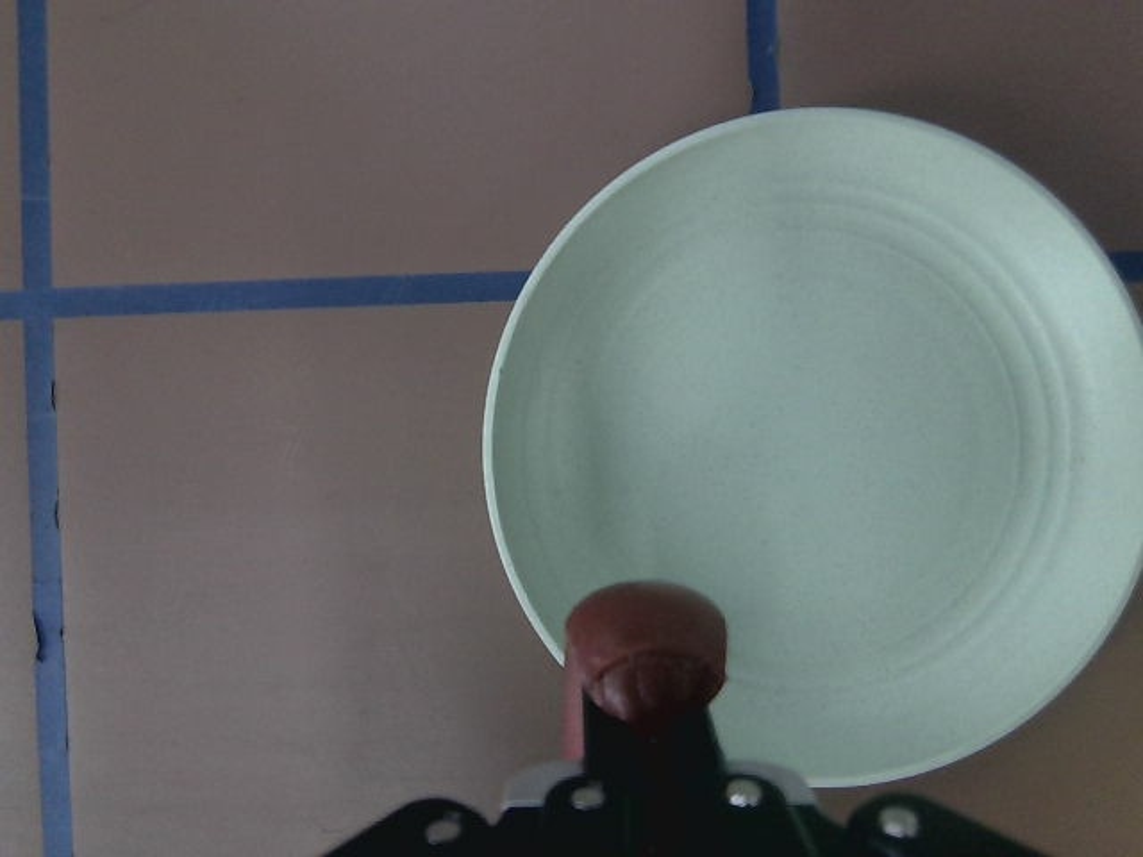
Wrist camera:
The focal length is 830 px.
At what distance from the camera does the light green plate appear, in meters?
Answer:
0.262 m.
